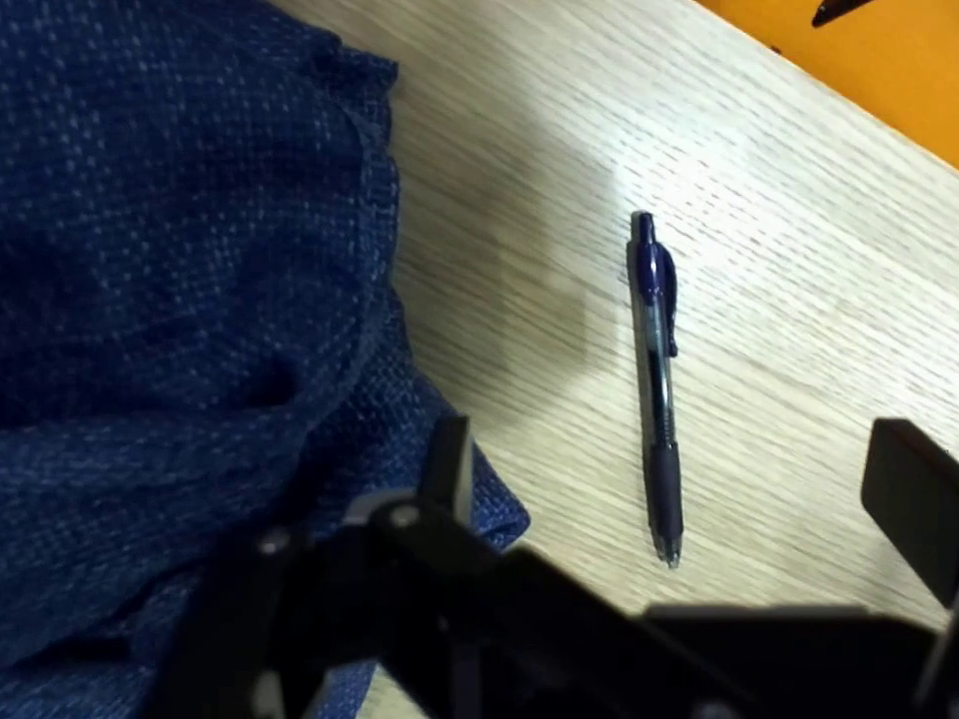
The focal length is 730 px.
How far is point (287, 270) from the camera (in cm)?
18.6
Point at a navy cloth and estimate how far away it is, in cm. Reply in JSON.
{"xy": [147, 356], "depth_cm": 18.4}
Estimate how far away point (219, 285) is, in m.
0.191
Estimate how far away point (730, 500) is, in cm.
30.5
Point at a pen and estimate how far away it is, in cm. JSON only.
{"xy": [653, 281], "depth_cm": 27.1}
